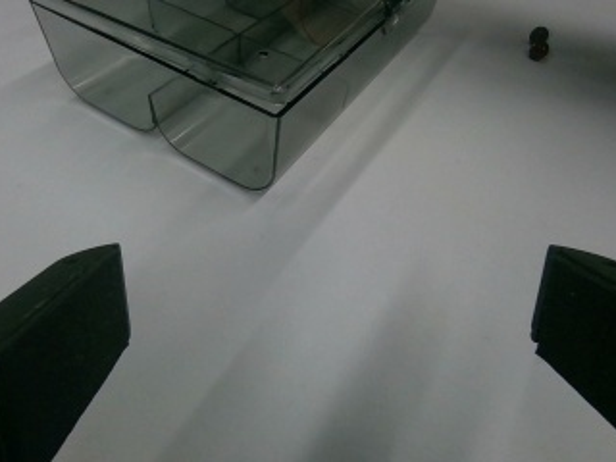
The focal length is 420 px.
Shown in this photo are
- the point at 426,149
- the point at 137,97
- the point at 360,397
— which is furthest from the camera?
the point at 426,149

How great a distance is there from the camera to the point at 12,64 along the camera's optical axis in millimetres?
211

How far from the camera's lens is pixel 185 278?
150 mm

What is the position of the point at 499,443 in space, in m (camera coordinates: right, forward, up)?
(0.059, 0.130, -0.066)

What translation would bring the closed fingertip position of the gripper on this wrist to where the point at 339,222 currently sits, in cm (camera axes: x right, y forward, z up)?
(0.8, 6.0, 1.1)

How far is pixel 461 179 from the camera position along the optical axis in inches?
7.81

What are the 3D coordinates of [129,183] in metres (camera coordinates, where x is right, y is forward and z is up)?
(-0.075, 0.173, 0.020)

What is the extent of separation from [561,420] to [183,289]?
0.13 meters

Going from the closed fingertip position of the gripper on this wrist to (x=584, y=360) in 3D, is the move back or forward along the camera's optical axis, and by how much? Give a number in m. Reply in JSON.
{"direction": "back", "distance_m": 0.035}

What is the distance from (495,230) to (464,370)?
6.7cm

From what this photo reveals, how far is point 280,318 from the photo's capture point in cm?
14.6

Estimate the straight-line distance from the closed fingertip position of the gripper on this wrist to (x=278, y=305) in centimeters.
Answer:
4.3

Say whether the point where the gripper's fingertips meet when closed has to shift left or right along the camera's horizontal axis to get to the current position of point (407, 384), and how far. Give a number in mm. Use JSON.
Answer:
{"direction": "right", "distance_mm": 27}

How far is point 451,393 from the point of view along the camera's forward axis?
138 mm

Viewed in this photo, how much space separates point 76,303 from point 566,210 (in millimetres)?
203

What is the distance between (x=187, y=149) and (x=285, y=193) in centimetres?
4.8

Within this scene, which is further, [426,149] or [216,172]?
[426,149]

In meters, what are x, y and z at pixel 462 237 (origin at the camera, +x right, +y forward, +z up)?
(0.065, 0.177, -0.003)

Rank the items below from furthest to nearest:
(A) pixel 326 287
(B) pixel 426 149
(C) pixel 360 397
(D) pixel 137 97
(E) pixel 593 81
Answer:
(E) pixel 593 81 > (B) pixel 426 149 > (D) pixel 137 97 > (A) pixel 326 287 > (C) pixel 360 397

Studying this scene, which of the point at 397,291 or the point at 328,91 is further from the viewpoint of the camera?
the point at 328,91

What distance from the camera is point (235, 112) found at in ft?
0.51

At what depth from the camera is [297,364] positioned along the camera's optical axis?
5.38 inches

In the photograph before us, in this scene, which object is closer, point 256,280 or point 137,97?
point 256,280

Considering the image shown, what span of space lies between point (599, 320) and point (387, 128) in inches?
6.11

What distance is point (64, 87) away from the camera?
204 mm

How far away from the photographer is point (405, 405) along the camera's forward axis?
5.25 inches

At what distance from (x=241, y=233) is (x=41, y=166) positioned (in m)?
0.09
